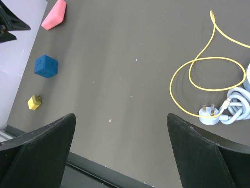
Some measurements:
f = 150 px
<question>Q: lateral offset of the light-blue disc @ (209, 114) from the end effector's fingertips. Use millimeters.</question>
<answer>right by 168</answer>
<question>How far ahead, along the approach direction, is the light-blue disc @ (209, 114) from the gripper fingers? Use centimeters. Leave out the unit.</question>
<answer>8.1</answer>
